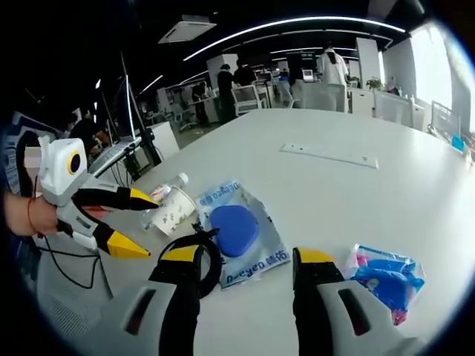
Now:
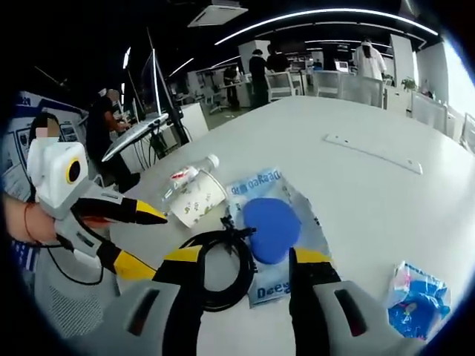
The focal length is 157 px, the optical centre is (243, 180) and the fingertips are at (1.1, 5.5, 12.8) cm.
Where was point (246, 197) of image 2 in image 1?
[212, 206]
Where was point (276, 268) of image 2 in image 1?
[239, 259]
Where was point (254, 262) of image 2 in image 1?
[222, 257]
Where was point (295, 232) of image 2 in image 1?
[252, 229]
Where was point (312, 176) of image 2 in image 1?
[268, 182]
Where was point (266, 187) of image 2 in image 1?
[228, 196]
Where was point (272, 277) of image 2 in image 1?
[237, 266]
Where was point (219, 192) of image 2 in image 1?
[189, 204]
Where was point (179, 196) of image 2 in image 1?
[157, 209]
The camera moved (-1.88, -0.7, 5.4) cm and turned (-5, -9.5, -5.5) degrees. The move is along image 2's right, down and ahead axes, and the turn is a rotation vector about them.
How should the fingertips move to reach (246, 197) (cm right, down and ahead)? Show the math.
Same point in image 1: (212, 206)
Lens distortion: small
Corrected for the turn = (212, 206) rotated by (5, 9.5, 5.5) degrees = (237, 190)
Disparity in x = 237 − 246 = -9 px, too small to triangulate
Depth by eye ≈ 26.3 cm
Right of the camera = (x − centre x) × depth ÷ focal length = (246 − 243) × 26.3 ÷ 157 = 0.5 cm
Down from the camera = (y − centre y) × depth ÷ focal length = (197 − 180) × 26.3 ÷ 157 = 2.8 cm
Offset = (right, down, depth) − fingertips = (0.5, 2.8, 26.3) − (1.1, 5.5, 12.8) = (-0.6, -2.7, 13.5) cm
Would closing now pinch that exact spot? no
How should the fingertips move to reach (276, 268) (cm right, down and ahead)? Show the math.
Same point in image 1: (239, 259)
Lens distortion: too large to triangulate
Depth by eye ≈ 16.1 cm
Right of the camera ≈ 3.8 cm
Down from the camera ≈ 10.4 cm
Offset = (right, down, depth) − fingertips = (3.8, 10.4, 16.1) − (1.1, 5.5, 12.8) = (2.7, 4.9, 3.3) cm
Would closing now pinch that exact spot? no
